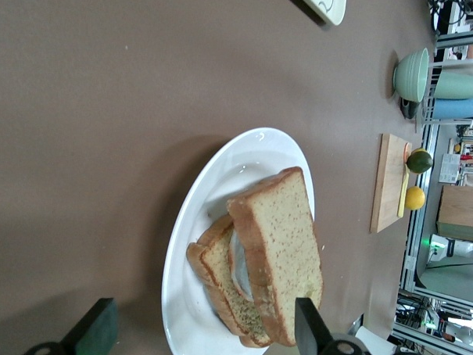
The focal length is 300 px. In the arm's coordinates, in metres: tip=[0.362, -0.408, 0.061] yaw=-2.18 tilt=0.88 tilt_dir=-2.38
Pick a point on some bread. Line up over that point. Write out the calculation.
Bread: at (208, 254)
Spot straight below the gripper: (170, 285)
Offset right in the image ~ 0.046 m
Offset up in the image ~ 0.000 m
Image right, in the arm's axes = (cos(yaw), sin(yaw)) = (cos(-2.18), sin(-2.18)) = (-0.572, -0.820)
Image up, in the arm's axes = (-sin(yaw), cos(yaw)) = (0.820, -0.572)
Move = offset right * image right + offset up * image up = 0.046 * (-0.572, -0.820) + 0.000 * (0.820, -0.572) = (-0.026, -0.038) m
New position = tip + move = (0.362, -0.408) + (-0.026, -0.038) = (0.336, -0.446) m
Distance to move = sqrt((-0.026)**2 + (-0.038)**2) = 0.046 m
Lined up before moving (within 0.02 m)? 0.046 >= 0.02, so no
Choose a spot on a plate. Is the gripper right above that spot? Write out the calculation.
Plate: at (202, 346)
Spot straight below the gripper: (170, 285)
Offset right in the image ~ 0.037 m
Offset up in the image ~ -0.076 m
Image right, in the arm's axes = (cos(yaw), sin(yaw)) = (cos(-2.18), sin(-2.18)) = (-0.572, -0.820)
Image up, in the arm's axes = (-sin(yaw), cos(yaw)) = (0.820, -0.572)
Move = offset right * image right + offset up * image up = 0.037 * (-0.572, -0.820) + (-0.076) * (0.820, -0.572) = (-0.083, 0.013) m
New position = tip + move = (0.362, -0.408) + (-0.083, 0.013) = (0.279, -0.395) m
Distance to move = sqrt((-0.083)**2 + 0.013**2) = 0.084 m
Lined up (within 0.02 m)? 0.084 >= 0.02, so no
